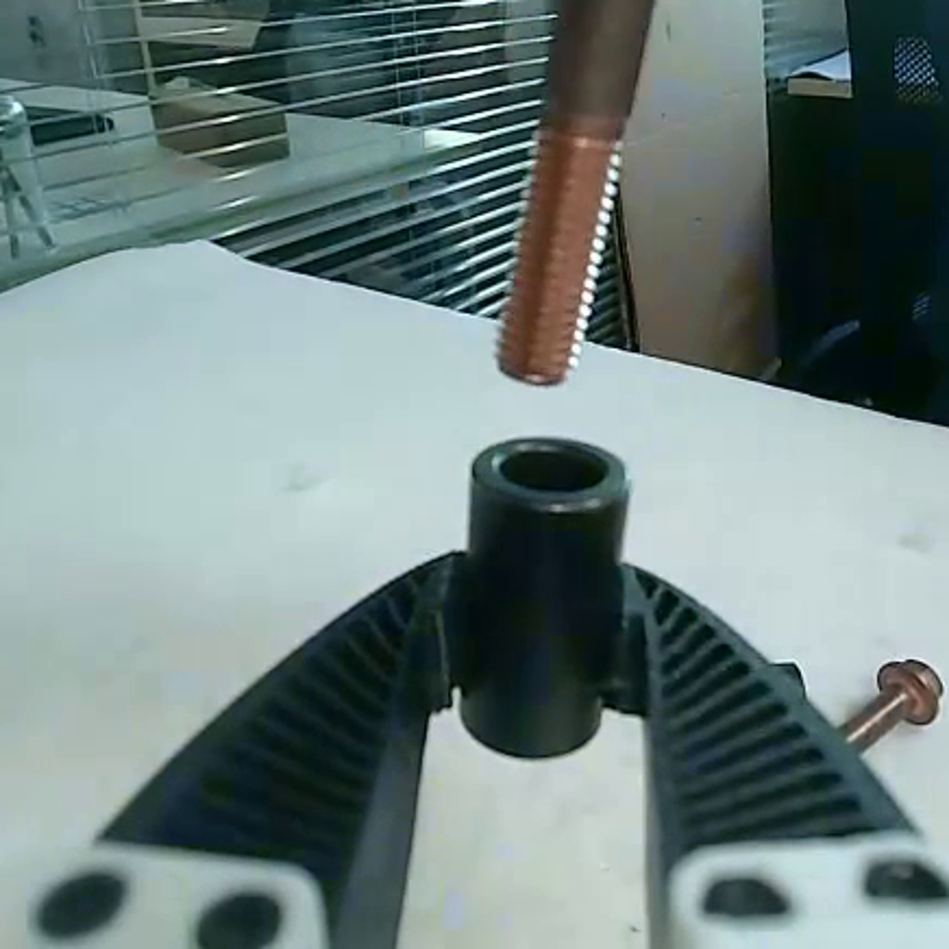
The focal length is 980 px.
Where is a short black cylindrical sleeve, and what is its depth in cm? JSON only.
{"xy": [545, 590], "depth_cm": 12.1}
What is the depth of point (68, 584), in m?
0.394
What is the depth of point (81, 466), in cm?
48.0
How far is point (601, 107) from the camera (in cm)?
10.5
